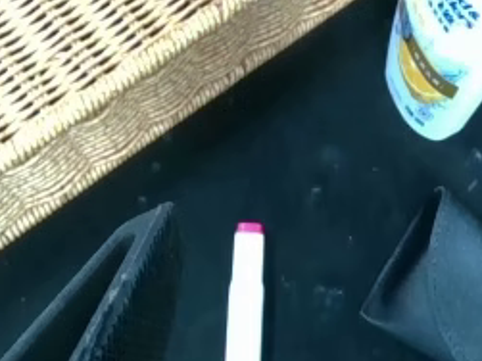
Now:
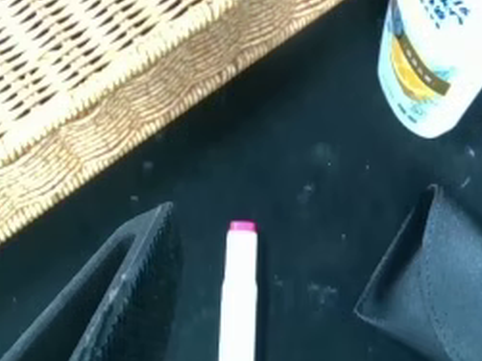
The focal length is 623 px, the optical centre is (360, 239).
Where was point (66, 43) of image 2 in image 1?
[75, 44]
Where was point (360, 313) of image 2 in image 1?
[366, 316]
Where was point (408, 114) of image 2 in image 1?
[415, 116]
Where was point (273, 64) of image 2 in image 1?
[280, 66]
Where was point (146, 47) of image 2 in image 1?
[156, 48]
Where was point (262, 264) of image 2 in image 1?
[269, 265]
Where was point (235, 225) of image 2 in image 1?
[242, 227]
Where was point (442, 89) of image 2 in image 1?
[450, 92]
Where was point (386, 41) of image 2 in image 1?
[394, 44]
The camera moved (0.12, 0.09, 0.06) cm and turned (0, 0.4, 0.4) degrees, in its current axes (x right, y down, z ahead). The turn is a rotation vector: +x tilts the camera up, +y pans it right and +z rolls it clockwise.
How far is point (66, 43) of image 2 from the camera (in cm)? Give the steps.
Same point in image 1: (75, 44)
Lens distortion: small
Corrected for the turn = (75, 44) rotated by (0, -0.4, -0.4) degrees = (68, 45)
Shift in x = 68 - 66 = 2 px, too small to triangulate
Depth ~ 30.2 cm
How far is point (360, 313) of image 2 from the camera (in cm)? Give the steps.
Same point in image 1: (366, 316)
Lens distortion: small
Corrected for the turn = (366, 316) rotated by (0, -0.4, -0.4) degrees = (362, 316)
Shift in y = 316 - 313 = 3 px, too small to triangulate
Depth ~ 29.7 cm
